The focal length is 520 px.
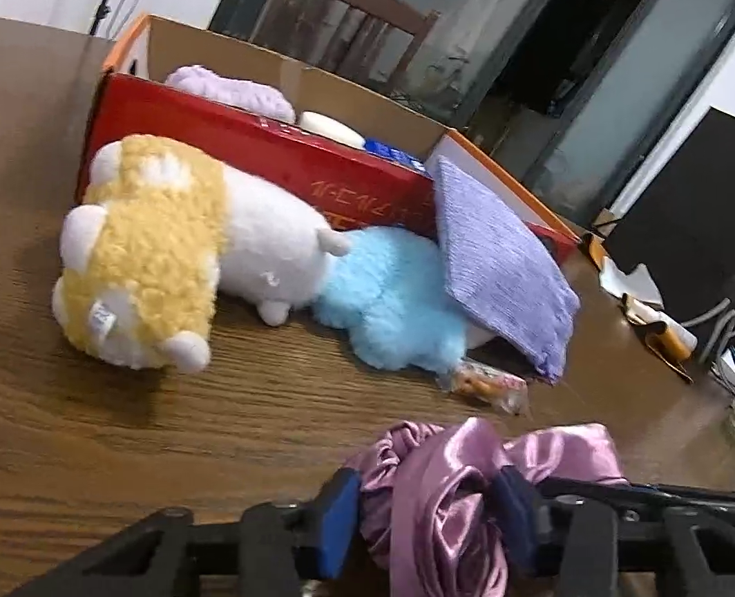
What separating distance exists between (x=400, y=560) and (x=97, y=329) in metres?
0.106

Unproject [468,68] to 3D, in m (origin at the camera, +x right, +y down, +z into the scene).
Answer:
(0.410, -1.016, 2.080)

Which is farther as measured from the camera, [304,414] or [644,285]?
[644,285]

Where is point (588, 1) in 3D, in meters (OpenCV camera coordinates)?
(1.151, -1.701, 2.344)

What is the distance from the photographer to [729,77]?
7.212 feet

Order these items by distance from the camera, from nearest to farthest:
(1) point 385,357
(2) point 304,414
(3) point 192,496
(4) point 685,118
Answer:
(3) point 192,496 → (2) point 304,414 → (1) point 385,357 → (4) point 685,118

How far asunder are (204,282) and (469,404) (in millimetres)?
144

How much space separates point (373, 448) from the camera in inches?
5.71

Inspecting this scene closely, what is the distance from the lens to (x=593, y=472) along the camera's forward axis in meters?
0.163

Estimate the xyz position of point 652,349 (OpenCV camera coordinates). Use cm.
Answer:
(30.6, 5.0, 49.6)

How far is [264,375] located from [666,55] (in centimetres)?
284.3

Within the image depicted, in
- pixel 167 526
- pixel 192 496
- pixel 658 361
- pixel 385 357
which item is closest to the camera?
pixel 167 526

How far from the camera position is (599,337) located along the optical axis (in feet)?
1.419

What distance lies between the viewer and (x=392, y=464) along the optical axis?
0.141 meters

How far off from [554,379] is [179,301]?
24.0 centimetres

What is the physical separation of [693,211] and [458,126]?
1689 mm

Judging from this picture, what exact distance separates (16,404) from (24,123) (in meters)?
0.226

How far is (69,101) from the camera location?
0.316 m

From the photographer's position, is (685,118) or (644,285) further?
(685,118)

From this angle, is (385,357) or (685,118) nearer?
(385,357)

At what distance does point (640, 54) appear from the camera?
2.137 meters

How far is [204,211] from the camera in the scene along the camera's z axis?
0.584 feet

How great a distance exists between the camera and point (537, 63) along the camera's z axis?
253.7 cm
